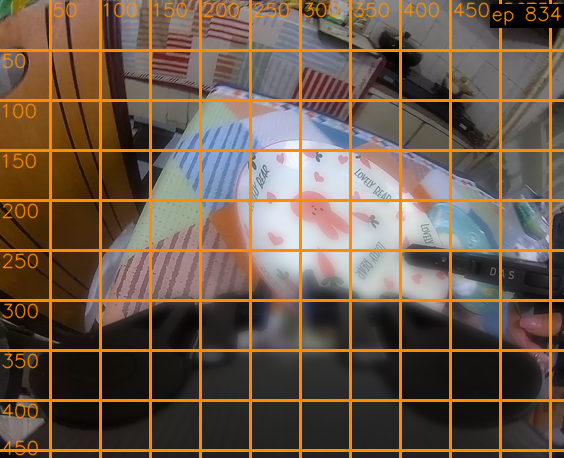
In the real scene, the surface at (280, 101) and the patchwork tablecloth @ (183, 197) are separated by 10.8 inches, point to point.
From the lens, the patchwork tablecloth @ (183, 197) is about 10.9 inches away.
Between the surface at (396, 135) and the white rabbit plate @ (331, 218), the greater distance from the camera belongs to the surface at (396, 135).
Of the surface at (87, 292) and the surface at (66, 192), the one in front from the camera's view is the surface at (66, 192).
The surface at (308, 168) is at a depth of 9.2 inches.
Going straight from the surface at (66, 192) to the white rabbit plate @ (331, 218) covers 14.8 inches.
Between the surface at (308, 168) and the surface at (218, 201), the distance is 4.5 inches.
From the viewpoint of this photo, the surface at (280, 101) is 17.5 inches away.
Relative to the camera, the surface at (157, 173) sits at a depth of 45.9 inches.
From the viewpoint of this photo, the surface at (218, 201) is 11.3 inches away.
